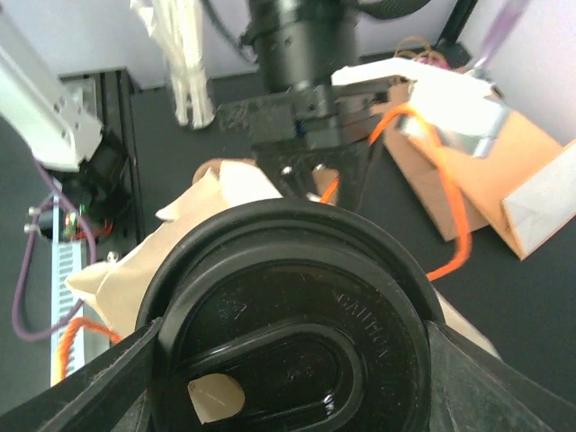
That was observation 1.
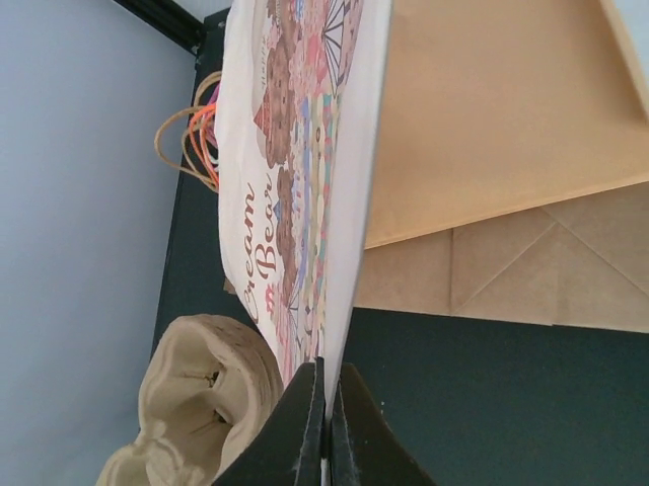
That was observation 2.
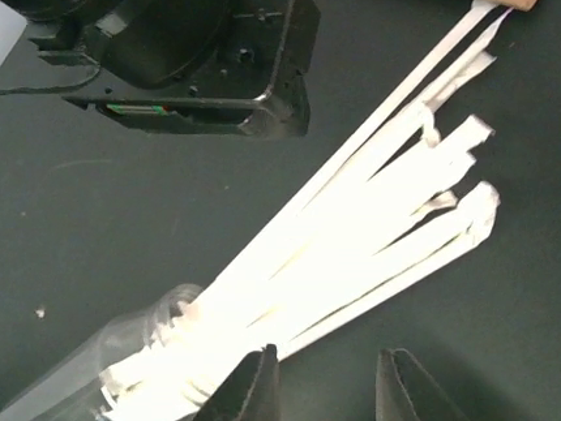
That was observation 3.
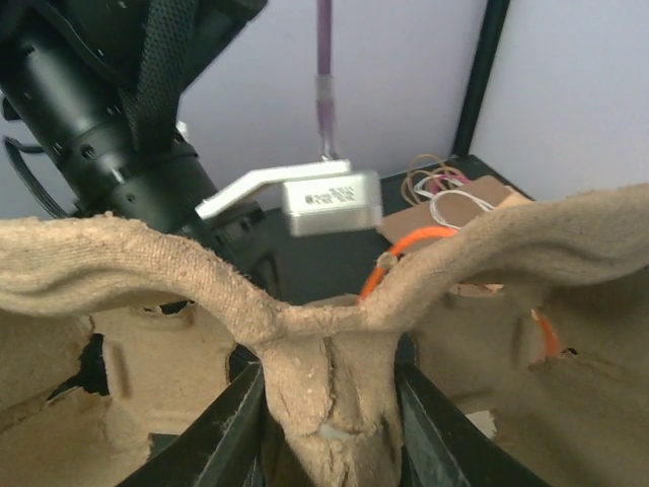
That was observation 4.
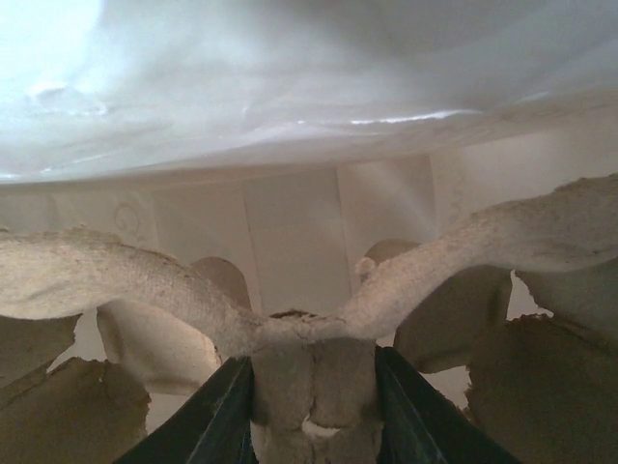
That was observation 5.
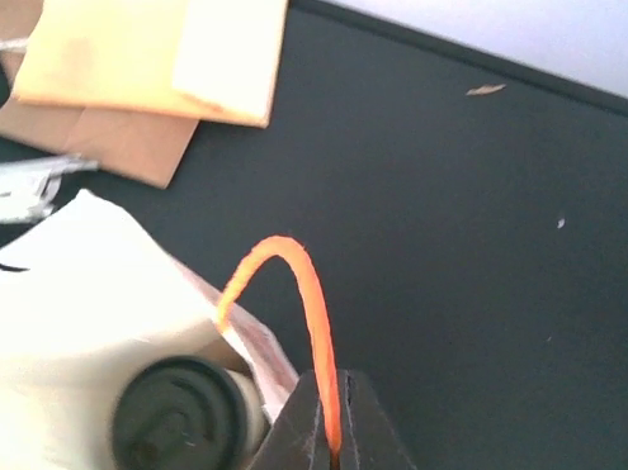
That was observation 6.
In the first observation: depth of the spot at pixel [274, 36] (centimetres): 17.7
